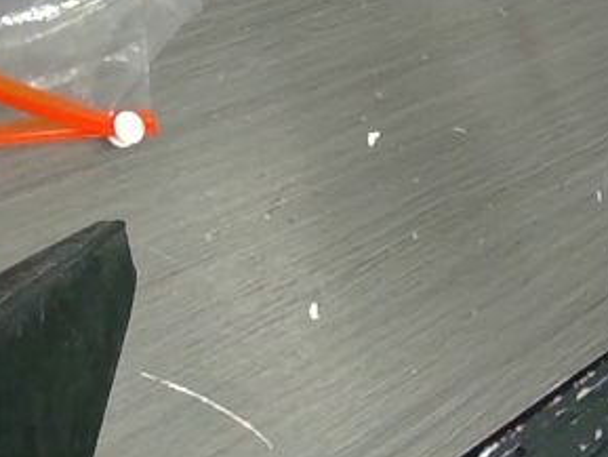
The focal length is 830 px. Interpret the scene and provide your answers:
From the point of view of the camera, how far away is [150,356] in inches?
16.34

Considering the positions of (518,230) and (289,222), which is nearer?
(289,222)

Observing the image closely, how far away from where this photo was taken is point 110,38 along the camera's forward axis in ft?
1.22

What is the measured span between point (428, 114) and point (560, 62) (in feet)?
0.41

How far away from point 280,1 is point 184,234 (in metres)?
0.14

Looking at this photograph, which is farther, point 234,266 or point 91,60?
point 234,266

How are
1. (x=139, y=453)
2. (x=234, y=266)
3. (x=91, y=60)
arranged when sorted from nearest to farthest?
(x=91, y=60) → (x=139, y=453) → (x=234, y=266)

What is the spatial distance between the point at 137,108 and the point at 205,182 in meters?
0.05

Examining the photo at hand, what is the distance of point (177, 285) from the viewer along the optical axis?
424 mm

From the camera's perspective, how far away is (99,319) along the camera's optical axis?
13.7cm

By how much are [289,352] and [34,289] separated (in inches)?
13.39

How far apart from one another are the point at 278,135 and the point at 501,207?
15.9 cm

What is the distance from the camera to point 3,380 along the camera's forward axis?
0.10 metres

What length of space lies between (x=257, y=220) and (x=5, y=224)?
4.89 inches

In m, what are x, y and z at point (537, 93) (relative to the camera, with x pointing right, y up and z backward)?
(0.160, 0.092, -0.547)

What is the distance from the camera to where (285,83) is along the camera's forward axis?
0.46 metres

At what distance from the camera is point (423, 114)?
50.2 centimetres

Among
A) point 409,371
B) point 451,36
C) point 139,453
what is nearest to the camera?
point 139,453

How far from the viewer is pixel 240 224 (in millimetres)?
442

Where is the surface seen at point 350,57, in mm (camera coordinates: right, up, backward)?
(28, 101, -482)

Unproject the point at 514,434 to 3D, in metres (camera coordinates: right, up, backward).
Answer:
(0.129, -0.125, -0.506)

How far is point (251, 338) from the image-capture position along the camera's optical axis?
0.44m

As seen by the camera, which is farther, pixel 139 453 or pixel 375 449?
pixel 375 449
